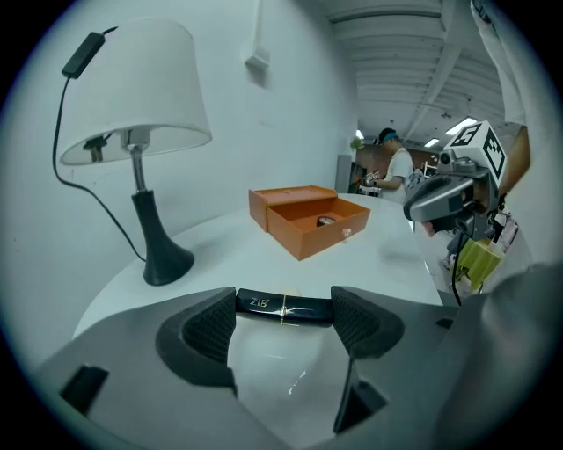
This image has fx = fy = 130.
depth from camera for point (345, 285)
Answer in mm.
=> ~175 mm
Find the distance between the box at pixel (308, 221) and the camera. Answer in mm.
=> ~365 mm
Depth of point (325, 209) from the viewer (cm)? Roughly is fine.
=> ~41 cm
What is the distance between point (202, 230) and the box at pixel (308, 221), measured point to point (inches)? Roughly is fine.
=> ~11 in
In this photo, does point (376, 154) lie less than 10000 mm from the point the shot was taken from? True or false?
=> true
